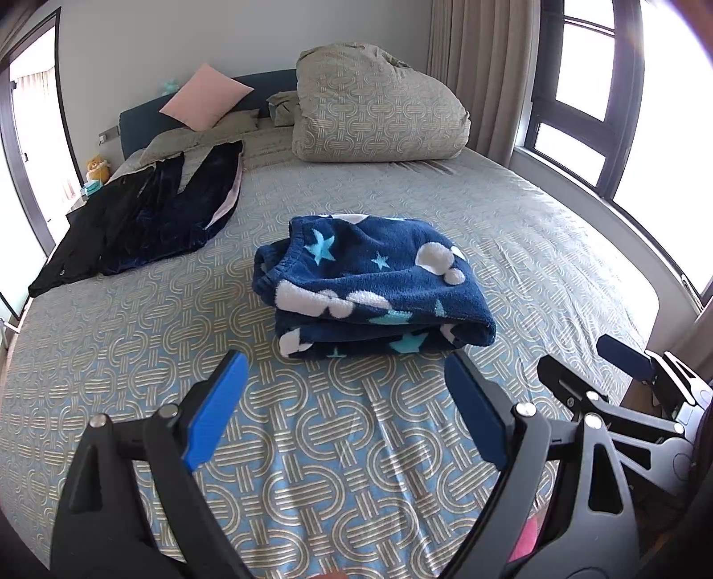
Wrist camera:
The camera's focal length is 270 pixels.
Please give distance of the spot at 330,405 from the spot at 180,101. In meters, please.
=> Best guess: 1.668 m.
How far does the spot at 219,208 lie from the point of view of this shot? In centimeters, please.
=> Depth: 59.7 cm.
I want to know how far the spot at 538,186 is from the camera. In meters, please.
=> It's 1.403 m away.
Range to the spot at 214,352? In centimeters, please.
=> Roughly 34.8 cm.
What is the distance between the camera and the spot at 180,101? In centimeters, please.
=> The depth is 108.6 cm.
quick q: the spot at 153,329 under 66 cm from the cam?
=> Yes.
